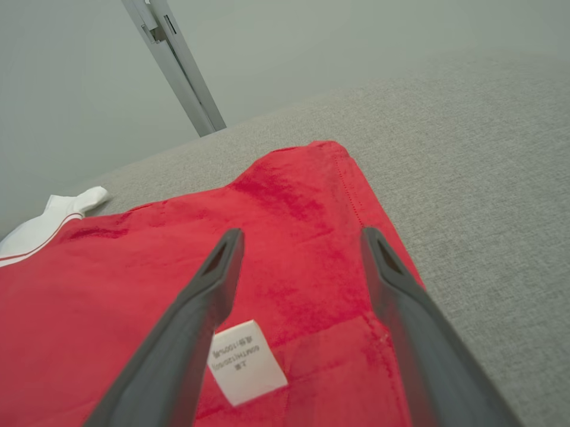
Prompt: Camera-to-spot at pixel (569, 281) range? [centimeters]
Response: The camera is 13.1 centimetres from the spot at pixel (569, 281).

Prompt: Camera-to-spot at pixel (345, 201) range? [centimeters]
Response: The camera is 20.2 centimetres from the spot at pixel (345, 201).

Prompt: Camera-to-label @ (246, 362) range? [centimeters]
Response: The camera is 12.2 centimetres from the label @ (246, 362).

